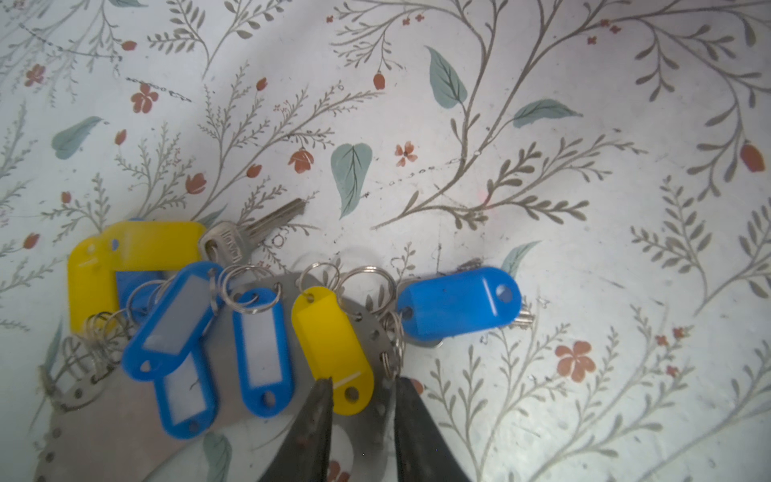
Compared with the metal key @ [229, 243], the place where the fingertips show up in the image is lower.
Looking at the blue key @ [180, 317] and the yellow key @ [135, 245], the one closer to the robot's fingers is the blue key.
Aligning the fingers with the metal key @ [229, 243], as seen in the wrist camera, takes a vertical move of 1.1in up.
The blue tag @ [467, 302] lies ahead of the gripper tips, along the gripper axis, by 0.8in.
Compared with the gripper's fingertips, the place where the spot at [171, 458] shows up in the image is lower.
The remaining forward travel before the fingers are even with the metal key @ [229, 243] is 2.0in.
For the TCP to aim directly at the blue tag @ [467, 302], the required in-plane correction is 1.6in to the right and 0.8in up.
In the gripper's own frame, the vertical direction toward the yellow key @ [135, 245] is up.
